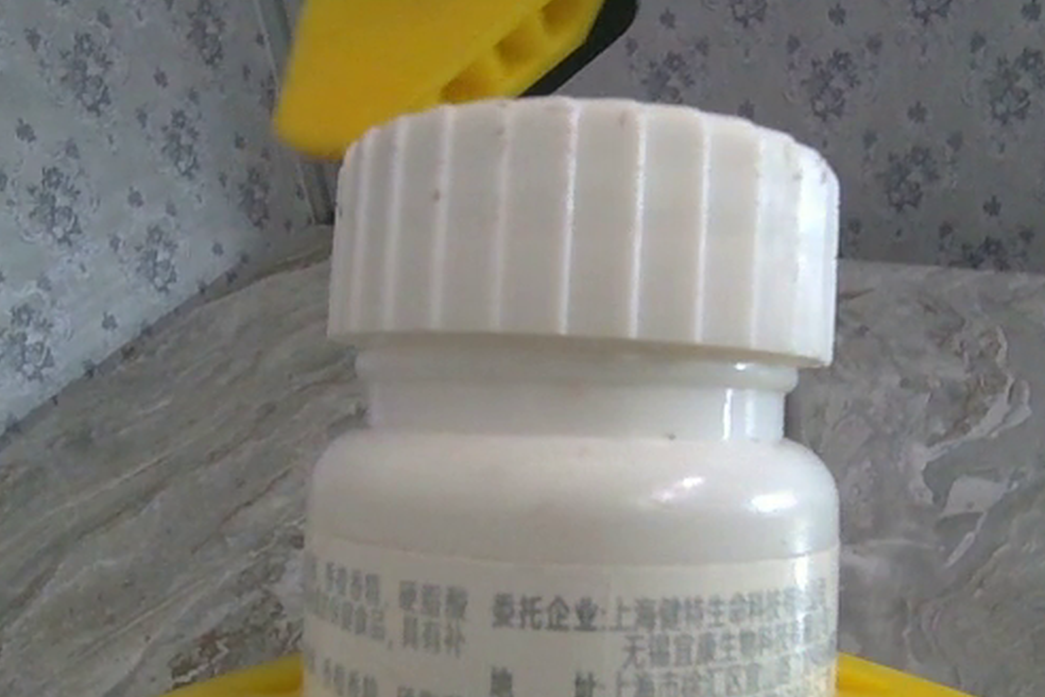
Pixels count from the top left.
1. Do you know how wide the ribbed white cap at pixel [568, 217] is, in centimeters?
1.5 cm
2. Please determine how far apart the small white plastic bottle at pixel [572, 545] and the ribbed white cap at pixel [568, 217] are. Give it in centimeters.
2.0 cm
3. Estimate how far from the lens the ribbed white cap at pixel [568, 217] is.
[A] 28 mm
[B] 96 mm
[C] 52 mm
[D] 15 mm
C
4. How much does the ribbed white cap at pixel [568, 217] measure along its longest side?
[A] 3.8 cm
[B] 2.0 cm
A
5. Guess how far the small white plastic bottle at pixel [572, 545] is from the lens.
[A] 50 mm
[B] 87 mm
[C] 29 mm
A
